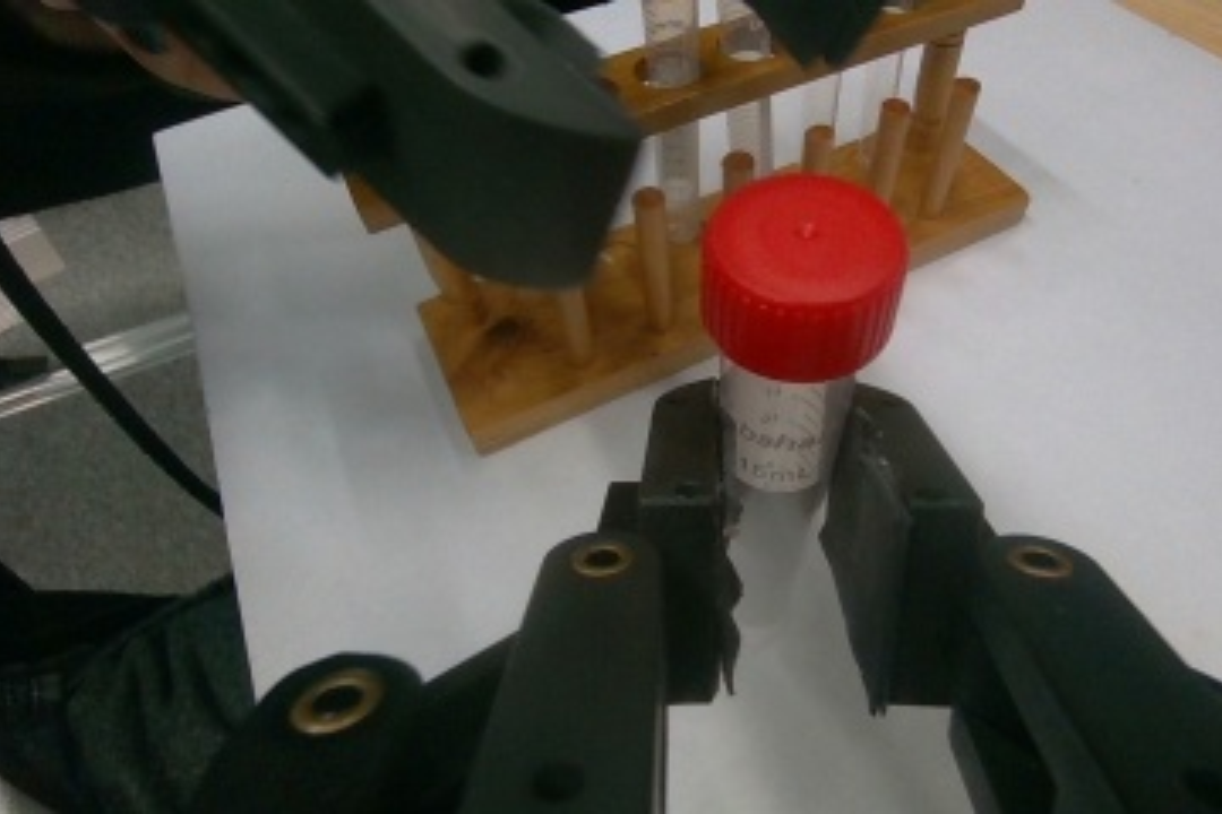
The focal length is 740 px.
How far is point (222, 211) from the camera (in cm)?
33.2
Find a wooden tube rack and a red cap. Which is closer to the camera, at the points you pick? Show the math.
Wooden tube rack: pixel (544, 351), depth: about 25.9 cm
Red cap: pixel (802, 245), depth: about 6.2 cm
Compare the depths: 6.2 < 25.9
Closer to the camera: red cap
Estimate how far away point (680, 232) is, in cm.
28.7
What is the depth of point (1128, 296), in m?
0.284
